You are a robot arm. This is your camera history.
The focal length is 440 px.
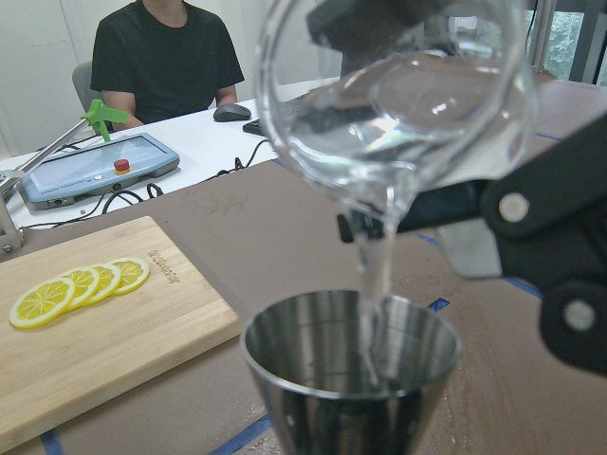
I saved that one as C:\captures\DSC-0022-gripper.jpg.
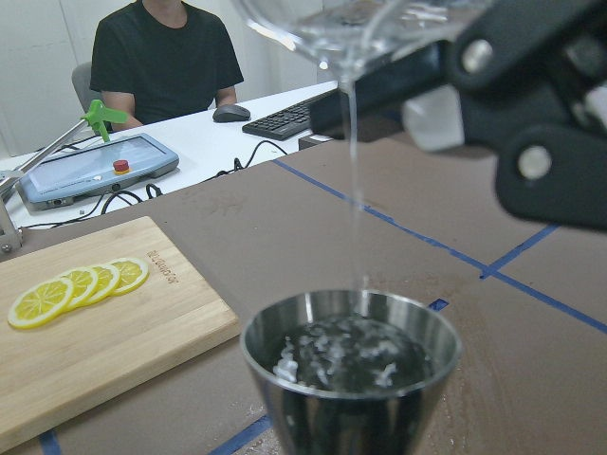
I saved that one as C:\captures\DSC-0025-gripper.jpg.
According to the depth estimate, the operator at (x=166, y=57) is 146.3 cm from the camera.
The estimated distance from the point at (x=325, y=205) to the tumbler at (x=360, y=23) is 48.6 cm.
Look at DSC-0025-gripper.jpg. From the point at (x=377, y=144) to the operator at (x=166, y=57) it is 100.8 cm.
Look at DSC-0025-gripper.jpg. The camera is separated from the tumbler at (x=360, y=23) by 9.5 cm.
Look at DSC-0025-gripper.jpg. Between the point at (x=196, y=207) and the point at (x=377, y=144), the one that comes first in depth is the point at (x=196, y=207).
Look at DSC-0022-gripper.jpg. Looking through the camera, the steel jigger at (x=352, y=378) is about 20.5 cm away.
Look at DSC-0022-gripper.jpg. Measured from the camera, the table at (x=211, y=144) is 109.1 cm away.
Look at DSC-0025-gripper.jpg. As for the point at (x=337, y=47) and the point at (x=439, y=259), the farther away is the point at (x=439, y=259).
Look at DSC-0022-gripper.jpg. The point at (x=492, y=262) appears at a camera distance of 9.0 cm.
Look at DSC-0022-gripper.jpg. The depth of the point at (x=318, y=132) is 9.1 cm.
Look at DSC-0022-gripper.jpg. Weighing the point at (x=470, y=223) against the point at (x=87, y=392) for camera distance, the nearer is the point at (x=470, y=223).
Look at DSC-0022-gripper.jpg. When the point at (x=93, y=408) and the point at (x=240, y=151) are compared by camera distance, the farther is the point at (x=240, y=151).
